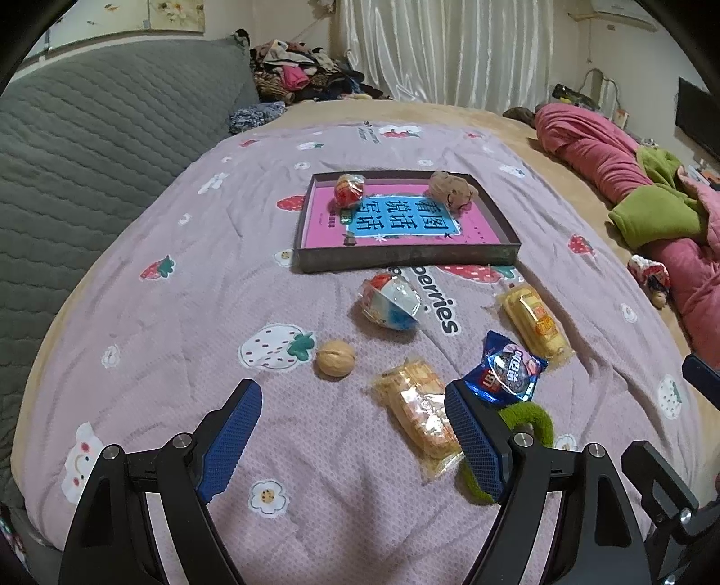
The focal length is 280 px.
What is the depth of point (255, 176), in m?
0.539
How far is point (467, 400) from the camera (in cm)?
9.7
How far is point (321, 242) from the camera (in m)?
0.382
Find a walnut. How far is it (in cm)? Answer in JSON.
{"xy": [335, 358], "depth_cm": 24.1}
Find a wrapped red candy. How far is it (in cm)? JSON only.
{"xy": [350, 189], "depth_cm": 39.9}
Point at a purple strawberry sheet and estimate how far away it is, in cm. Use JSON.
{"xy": [157, 315], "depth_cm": 29.3}
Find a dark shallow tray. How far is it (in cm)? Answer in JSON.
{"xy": [405, 258], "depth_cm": 34.7}
